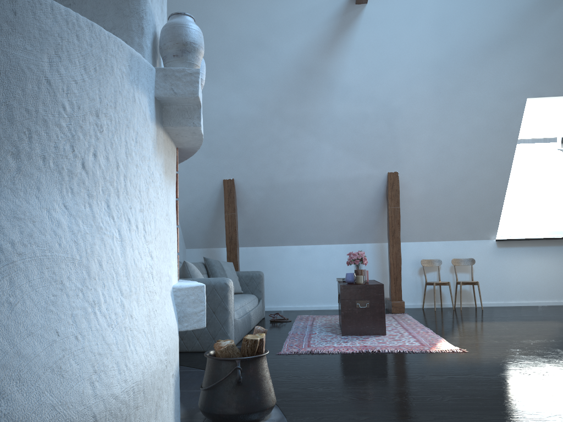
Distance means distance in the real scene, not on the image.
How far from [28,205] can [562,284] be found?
7335 millimetres

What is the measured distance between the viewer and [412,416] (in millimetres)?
2322

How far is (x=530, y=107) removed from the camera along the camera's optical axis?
618 cm

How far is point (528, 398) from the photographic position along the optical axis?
255 cm

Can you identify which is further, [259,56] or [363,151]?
[363,151]

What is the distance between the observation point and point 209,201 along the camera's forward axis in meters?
6.90

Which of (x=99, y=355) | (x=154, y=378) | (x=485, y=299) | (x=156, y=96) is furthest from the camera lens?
(x=485, y=299)

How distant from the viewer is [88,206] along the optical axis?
5.14 feet

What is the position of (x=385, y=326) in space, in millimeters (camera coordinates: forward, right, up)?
(4698, 999, -1110)

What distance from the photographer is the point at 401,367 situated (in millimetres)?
3325

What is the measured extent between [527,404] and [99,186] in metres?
2.28

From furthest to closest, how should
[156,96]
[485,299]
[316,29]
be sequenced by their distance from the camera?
1. [485,299]
2. [316,29]
3. [156,96]

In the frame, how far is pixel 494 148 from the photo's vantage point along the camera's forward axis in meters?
6.21

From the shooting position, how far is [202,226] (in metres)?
7.16

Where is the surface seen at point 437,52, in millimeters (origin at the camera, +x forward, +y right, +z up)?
(5552, 1775, 1806)

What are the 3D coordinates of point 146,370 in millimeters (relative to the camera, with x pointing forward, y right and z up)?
(1556, -431, -510)

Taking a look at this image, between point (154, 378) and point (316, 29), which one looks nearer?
point (154, 378)

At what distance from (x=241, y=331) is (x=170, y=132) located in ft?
9.02

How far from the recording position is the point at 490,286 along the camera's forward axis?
22.9ft

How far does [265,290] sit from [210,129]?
8.36ft

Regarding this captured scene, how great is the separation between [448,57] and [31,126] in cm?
514

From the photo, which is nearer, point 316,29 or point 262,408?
point 262,408

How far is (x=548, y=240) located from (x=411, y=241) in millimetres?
1931
